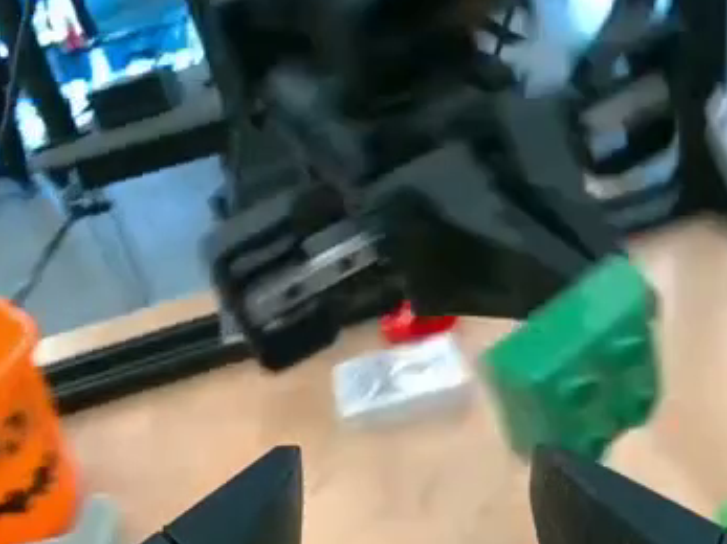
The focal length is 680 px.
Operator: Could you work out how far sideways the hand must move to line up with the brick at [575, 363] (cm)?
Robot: Right by 4.0 cm.
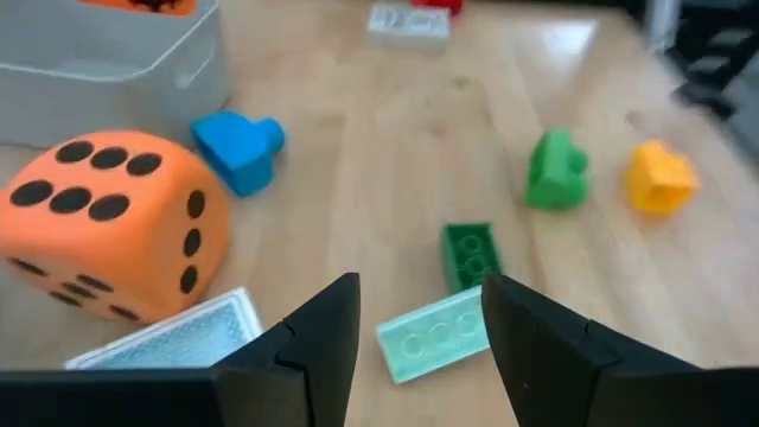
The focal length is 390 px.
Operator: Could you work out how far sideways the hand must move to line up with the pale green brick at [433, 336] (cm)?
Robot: Right by 1.7 cm.
